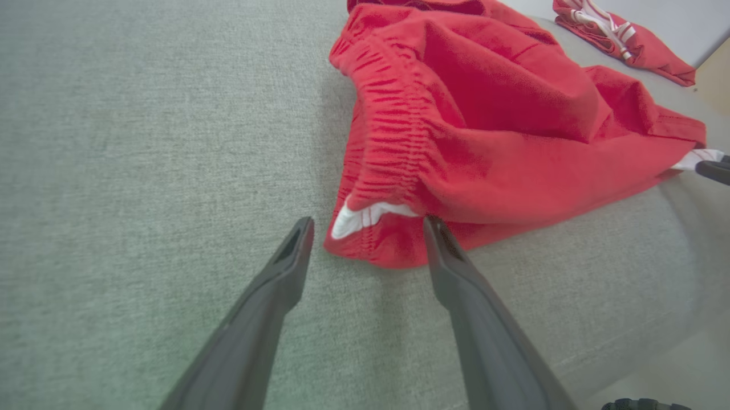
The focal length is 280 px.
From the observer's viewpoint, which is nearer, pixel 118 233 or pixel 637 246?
pixel 118 233

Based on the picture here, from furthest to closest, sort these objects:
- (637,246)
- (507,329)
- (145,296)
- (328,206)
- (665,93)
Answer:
(665,93), (637,246), (328,206), (145,296), (507,329)

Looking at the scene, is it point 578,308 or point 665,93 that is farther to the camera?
point 665,93

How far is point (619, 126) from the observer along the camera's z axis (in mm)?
223

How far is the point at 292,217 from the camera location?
0.124 meters

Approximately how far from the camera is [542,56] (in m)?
0.138

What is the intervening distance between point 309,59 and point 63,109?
0.435 feet

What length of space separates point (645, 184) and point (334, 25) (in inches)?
10.60

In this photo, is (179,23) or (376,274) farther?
(179,23)

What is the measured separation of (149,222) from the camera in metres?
0.109

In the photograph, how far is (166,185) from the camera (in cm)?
11.7

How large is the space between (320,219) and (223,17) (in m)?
0.177

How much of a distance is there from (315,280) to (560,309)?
0.126 metres

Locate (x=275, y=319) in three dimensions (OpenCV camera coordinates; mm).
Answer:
(-24, 28, 74)

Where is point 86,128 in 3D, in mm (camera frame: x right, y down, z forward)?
(-129, -40, 121)

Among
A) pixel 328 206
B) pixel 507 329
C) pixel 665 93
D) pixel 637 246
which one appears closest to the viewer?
pixel 507 329

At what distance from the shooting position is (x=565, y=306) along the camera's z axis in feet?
0.460

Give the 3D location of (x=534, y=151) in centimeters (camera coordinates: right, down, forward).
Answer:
(8.8, -3.3, 14.1)

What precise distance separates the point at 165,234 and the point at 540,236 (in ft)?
0.616

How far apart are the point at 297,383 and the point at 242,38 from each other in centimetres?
20.4

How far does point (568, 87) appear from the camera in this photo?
0.134 metres

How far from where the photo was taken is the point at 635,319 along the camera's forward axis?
0.147 meters

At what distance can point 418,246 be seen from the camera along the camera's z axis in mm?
122
